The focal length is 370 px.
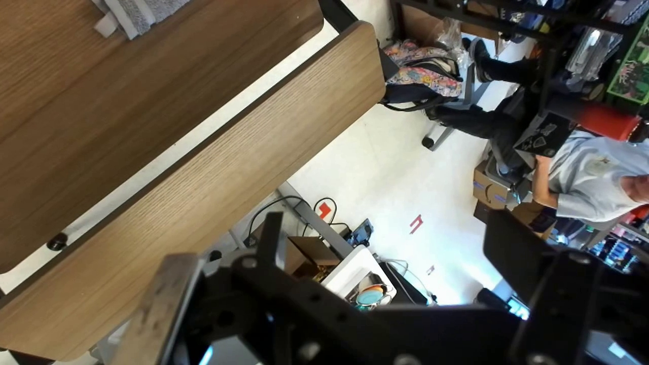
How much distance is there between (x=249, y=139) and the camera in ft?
1.595

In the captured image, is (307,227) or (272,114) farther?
(307,227)

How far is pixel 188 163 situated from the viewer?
0.448 metres

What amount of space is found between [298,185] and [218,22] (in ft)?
4.274

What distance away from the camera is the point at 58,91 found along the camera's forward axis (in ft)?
1.468

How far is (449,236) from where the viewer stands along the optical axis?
10.878 ft

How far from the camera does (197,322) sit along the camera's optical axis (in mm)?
108

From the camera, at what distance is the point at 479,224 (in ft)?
11.774

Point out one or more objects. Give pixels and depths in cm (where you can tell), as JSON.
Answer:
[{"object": "raised shelf", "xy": [243, 156], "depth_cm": 49.4}, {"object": "towel", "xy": [145, 13]}]

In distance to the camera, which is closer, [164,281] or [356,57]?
[164,281]

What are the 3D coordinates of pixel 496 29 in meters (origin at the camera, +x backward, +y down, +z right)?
(-1.261, -0.523, 0.583)

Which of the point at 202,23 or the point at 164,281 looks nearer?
the point at 164,281

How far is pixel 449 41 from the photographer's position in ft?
4.849

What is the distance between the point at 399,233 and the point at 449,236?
0.835 m

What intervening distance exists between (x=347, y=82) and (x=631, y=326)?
1.554 feet

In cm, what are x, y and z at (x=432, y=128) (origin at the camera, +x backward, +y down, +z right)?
(-225.4, -33.8, 65.5)

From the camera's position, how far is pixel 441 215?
2.988 m

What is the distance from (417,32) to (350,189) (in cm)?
87.2
